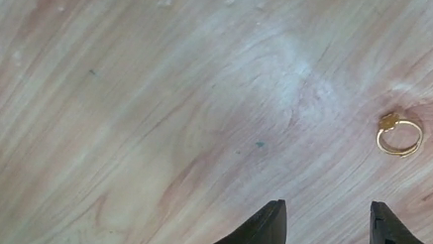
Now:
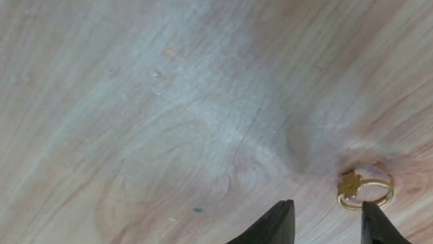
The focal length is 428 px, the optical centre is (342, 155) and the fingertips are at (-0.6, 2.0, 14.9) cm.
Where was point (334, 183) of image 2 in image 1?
[375, 125]
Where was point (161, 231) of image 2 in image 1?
[223, 166]
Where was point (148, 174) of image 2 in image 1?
[230, 101]
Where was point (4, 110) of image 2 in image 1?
[142, 31]
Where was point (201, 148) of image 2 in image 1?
[277, 78]
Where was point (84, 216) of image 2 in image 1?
[167, 142]
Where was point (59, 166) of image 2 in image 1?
[165, 86]
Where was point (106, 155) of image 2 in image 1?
[203, 78]
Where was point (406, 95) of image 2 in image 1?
out of view
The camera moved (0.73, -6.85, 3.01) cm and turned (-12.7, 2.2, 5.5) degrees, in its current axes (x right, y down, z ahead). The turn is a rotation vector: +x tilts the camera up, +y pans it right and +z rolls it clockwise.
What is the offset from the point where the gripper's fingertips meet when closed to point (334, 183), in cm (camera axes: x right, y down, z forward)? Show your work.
In image 1: (375, 125)
Lens distortion: small
Without the rotation = (375, 125) rotated by (12.7, -2.2, -5.5) degrees = (352, 24)
Parallax in y = 24 - 183 = -159 px
Pixels from centre = 24 - 155 = -131 px
Depth = (focal length × move down - pixels from centre × move ahead) / parallax = (428 × (-6.85) - (-131) × 3.01) / (-159) = (-2931.8 - (-394.31)) / (-159) = -2537.49 / (-159) = 16.0 cm
Right of the camera = (x - centre x) × depth / focal length = (334 - 342) × 16.0 / 428 = -0.3 cm
Down from the camera = (y - centre y) × depth / focal length = (183 - 155) × 16.0 / 428 = 1.0 cm
From the fingertips = (right, down, depth) - fingertips = (-0.3, 1.0, 16.0) - (-0.6, 2.0, 14.9) = (0.3, -1.0, 1.1) cm
Between the fingers? maybe
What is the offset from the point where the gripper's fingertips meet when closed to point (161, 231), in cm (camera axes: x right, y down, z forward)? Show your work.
In image 1: (223, 166)
Lens distortion: small
Without the rotation = (223, 166) rotated by (12.7, -2.2, -5.5) degrees = (200, 82)
Parallax in y = 82 - 231 = -149 px
Pixels from centre = 82 - 155 = -73 px
Depth = (focal length × move down - pixels from centre × move ahead) / parallax = (428 × (-6.85) - (-73) × 3.01) / (-149) = (-2931.8 - (-219.73)) / (-149) = -2712.07 / (-149) = 18.2 cm
Right of the camera = (x - centre x) × depth / focal length = (161 - 342) × 18.2 / 428 = -7.7 cm
Down from the camera = (y - centre y) × depth / focal length = (231 - 155) × 18.2 / 428 = 3.2 cm
From the fingertips = (right, down, depth) - fingertips = (-7.7, 3.2, 18.2) - (-0.6, 2.0, 14.9) = (-7.1, 1.2, 3.3) cm
Between the fingers? no
